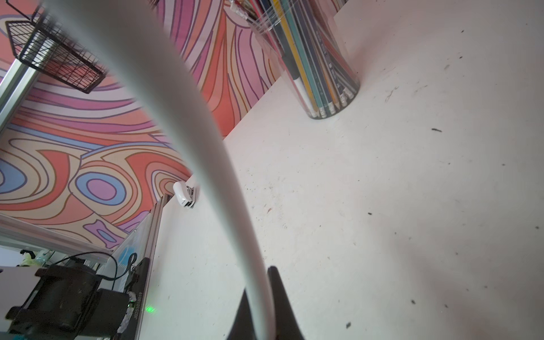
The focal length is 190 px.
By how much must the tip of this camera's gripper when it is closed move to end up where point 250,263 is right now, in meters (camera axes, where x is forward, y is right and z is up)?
(-0.036, -0.004, 0.024)

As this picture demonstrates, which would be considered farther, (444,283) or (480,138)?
(480,138)

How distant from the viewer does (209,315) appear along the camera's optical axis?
232mm

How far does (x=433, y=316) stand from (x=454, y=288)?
0.020 m

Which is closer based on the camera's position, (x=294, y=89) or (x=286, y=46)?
(x=286, y=46)

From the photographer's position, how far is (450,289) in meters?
0.118

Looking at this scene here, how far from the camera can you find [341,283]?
0.158m

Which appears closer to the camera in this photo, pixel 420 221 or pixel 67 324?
pixel 420 221

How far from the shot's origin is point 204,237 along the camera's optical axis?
32.8 cm

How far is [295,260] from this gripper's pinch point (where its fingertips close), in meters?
0.111

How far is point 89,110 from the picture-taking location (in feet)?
1.466

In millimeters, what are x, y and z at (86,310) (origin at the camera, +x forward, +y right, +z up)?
(300, -278, -208)

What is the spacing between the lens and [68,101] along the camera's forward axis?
16.88 inches

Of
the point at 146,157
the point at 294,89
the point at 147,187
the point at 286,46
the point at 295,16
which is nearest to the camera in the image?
the point at 295,16

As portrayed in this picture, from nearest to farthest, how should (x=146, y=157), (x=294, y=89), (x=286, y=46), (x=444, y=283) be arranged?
(x=444, y=283), (x=286, y=46), (x=294, y=89), (x=146, y=157)

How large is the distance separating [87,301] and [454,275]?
18.24 inches

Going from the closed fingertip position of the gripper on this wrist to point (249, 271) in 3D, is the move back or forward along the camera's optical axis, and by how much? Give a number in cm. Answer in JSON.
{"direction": "back", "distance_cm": 3.6}

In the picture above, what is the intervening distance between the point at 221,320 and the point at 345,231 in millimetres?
168

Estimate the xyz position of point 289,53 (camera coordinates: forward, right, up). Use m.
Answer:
(0.227, 0.033, 0.130)

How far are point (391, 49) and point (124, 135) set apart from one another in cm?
58.6

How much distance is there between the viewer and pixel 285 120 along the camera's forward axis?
350 millimetres

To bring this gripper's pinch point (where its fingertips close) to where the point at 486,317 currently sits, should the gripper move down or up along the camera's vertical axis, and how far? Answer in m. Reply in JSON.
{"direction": "down", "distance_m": 0.025}

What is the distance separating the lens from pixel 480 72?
0.563 feet

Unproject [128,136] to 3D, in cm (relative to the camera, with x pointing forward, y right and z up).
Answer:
(49.7, -35.0, 8.0)

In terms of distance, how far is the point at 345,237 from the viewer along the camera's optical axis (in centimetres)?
17.4

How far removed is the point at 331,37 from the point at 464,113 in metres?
0.153

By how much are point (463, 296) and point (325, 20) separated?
26.1 cm
